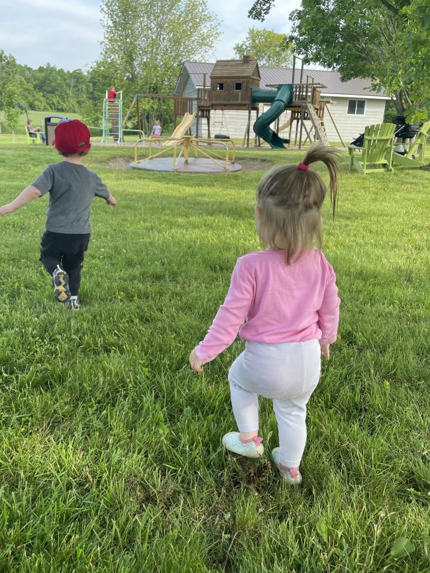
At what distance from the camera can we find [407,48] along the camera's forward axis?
310 inches

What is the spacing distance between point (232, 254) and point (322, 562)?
4041mm

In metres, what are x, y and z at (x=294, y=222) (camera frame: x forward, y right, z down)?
(1.78, 0.32, -0.26)

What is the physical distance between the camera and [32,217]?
7.49 m

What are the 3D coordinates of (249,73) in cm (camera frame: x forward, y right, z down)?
(2381, 186, -1153)

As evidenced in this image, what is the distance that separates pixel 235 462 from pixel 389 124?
12834 millimetres

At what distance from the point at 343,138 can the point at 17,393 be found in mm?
43078

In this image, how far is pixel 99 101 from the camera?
60.1m

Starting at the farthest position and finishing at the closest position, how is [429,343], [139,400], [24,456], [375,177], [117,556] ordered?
1. [375,177]
2. [429,343]
3. [139,400]
4. [24,456]
5. [117,556]

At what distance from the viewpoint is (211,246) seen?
5.74 meters

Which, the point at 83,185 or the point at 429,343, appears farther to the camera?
the point at 83,185

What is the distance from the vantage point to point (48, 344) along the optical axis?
311 cm

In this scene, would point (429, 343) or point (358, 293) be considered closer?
point (429, 343)

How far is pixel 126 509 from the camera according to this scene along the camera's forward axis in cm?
179

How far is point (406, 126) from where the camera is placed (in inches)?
648

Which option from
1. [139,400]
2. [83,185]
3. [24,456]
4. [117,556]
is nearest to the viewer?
[117,556]

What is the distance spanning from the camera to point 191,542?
166 cm

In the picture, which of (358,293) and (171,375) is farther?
(358,293)

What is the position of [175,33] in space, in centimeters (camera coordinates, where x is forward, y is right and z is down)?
(4418, -404, -2553)

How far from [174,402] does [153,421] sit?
0.76ft

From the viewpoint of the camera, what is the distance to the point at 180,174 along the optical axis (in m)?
13.8

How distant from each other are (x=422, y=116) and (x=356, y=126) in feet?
121

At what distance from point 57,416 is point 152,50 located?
4865 centimetres
